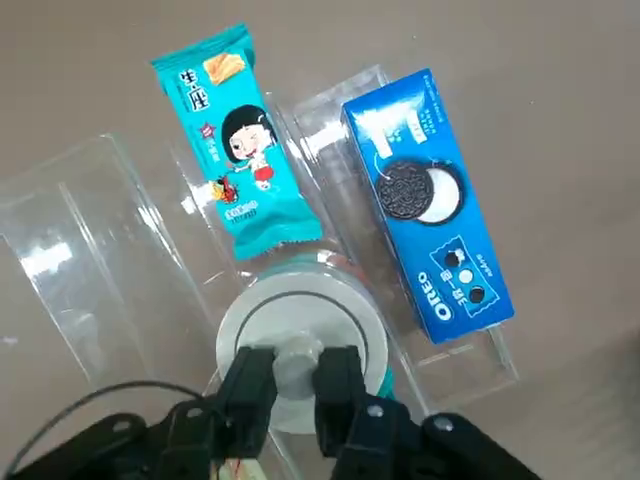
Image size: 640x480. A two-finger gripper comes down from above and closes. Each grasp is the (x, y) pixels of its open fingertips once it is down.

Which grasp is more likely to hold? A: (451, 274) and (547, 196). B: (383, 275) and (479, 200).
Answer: B

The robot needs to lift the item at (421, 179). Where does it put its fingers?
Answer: [[363, 226], [478, 194]]

